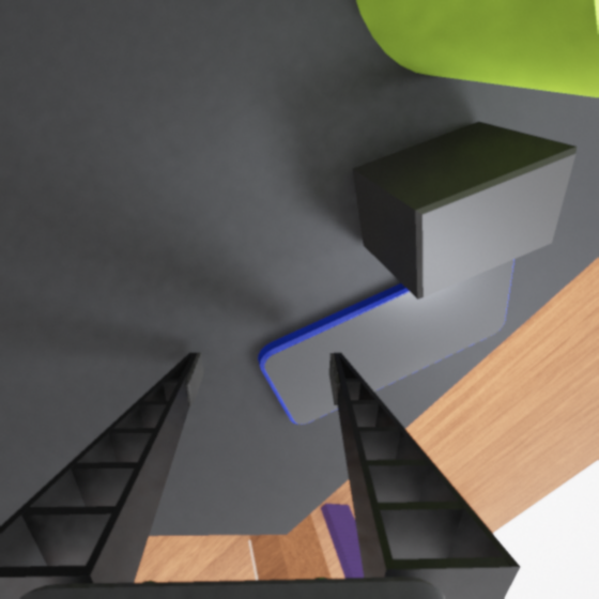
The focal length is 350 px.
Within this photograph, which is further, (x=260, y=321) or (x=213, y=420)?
(x=213, y=420)

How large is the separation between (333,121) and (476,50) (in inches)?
2.15

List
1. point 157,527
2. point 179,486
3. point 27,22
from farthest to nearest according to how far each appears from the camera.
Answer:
point 157,527 > point 179,486 > point 27,22

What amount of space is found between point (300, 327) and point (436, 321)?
0.083 m

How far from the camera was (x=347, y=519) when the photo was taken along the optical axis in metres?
1.956

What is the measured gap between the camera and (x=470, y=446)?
2146 mm

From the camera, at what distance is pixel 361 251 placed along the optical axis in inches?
6.66

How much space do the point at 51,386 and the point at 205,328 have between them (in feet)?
0.235

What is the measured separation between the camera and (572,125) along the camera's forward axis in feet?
0.545

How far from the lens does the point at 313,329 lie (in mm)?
180

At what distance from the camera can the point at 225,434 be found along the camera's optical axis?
0.712 feet

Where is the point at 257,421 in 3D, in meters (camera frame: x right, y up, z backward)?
(-0.026, -0.077, -0.220)

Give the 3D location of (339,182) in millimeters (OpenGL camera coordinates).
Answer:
(17, 48, -145)

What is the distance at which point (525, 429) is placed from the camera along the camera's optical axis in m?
2.279

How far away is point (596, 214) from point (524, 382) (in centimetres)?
201.4

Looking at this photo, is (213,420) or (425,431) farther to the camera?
(425,431)

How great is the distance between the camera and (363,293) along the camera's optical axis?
0.185m
